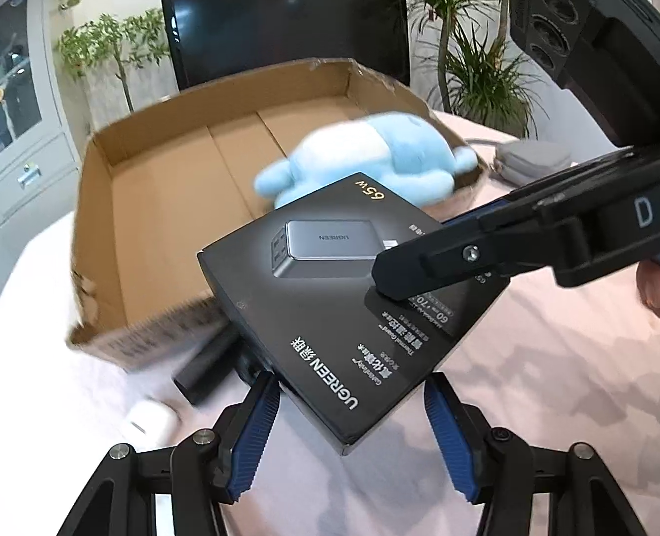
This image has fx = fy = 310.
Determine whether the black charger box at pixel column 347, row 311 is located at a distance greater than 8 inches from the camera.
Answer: No.
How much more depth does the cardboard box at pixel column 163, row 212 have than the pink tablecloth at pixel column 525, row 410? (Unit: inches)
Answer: Roughly 6.0 inches.
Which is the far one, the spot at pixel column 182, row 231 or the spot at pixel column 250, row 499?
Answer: The spot at pixel column 182, row 231.
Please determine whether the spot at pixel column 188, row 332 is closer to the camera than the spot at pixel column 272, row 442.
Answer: No.
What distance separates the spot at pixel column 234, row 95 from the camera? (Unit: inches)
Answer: Roughly 15.7 inches.
